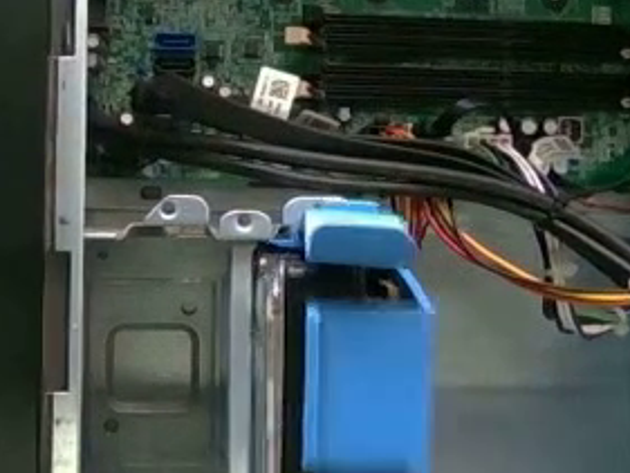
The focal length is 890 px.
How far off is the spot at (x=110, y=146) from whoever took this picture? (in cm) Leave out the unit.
32.8

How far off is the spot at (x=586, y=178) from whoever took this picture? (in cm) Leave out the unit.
37.5

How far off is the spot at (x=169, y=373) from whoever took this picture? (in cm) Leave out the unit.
36.8

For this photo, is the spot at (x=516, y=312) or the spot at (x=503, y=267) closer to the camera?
spot at (x=503, y=267)

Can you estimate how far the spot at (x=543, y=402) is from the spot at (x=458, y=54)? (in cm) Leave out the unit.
15.5

